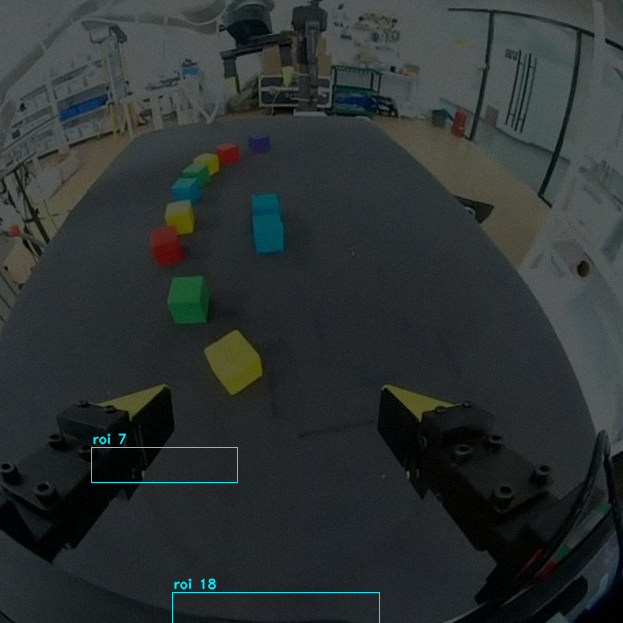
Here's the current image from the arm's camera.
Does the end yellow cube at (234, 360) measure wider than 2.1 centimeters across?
Yes
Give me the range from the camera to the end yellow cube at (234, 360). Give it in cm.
19.0 centimeters
